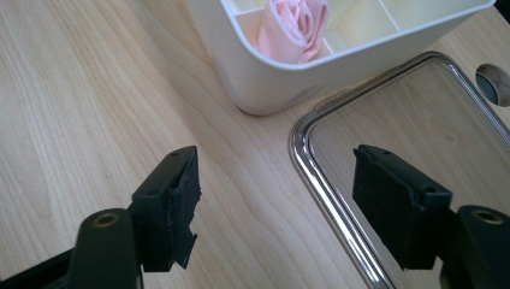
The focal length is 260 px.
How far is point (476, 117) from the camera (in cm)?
24.7
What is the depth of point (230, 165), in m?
0.185
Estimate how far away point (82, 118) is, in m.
0.173
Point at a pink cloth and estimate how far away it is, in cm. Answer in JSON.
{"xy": [295, 18], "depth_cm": 16.2}
